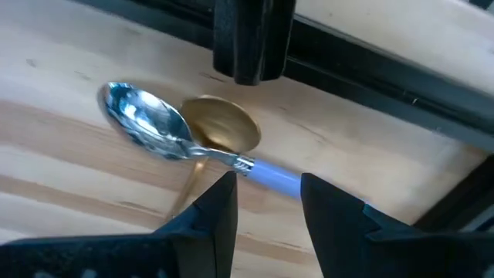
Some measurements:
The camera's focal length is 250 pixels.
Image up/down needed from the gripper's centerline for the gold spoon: up
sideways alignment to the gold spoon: 0.9 inches left
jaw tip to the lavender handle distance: 1.2 inches
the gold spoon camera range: 4.9 inches
